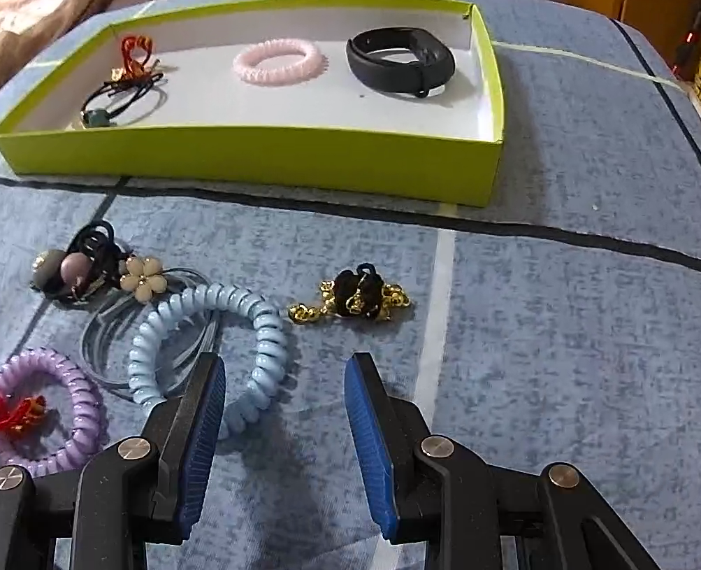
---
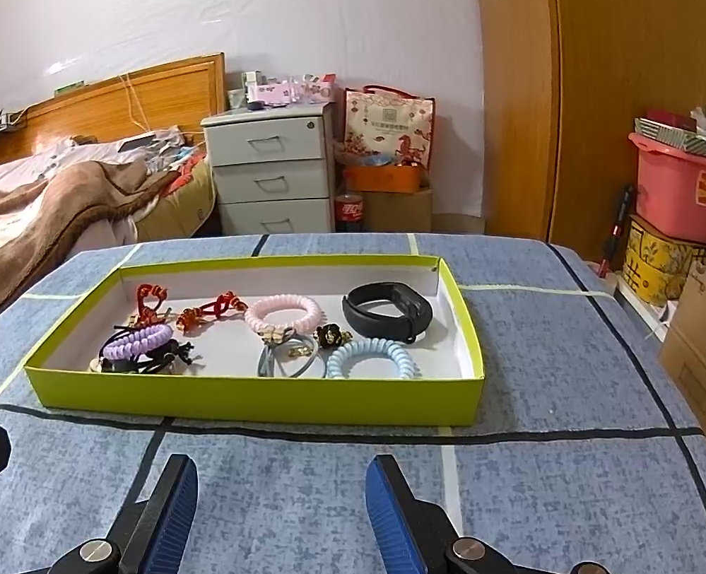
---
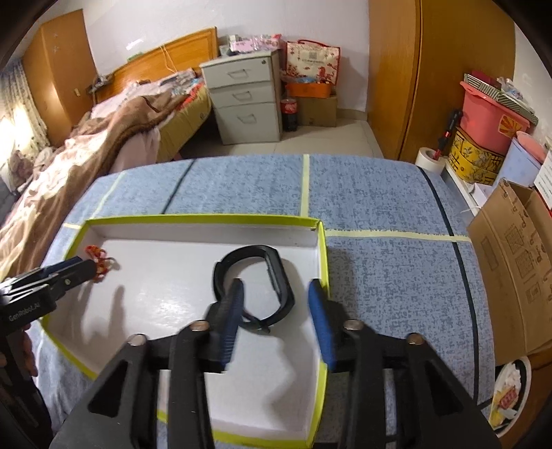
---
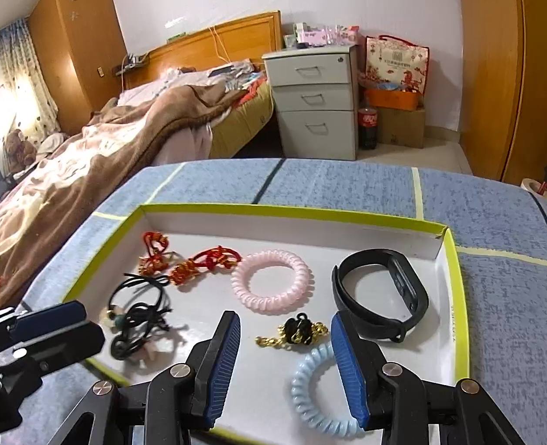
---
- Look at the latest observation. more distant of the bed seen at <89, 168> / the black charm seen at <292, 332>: The bed.
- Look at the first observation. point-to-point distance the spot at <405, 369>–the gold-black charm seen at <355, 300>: 2.7 cm.
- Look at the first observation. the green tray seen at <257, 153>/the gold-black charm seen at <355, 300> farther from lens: The green tray.
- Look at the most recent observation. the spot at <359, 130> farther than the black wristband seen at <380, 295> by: 114.4 cm.
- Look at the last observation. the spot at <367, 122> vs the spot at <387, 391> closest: The spot at <387, 391>.
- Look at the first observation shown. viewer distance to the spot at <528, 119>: 19.9 cm.
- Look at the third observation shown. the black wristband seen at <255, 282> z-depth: 15.8 cm.
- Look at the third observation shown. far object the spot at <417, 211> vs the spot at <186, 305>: The spot at <417, 211>.
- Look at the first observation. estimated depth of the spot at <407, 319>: 14.2 cm.
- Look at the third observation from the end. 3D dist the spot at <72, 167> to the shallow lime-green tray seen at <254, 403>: 110.4 cm.
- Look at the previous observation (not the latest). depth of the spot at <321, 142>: 120.2 cm.
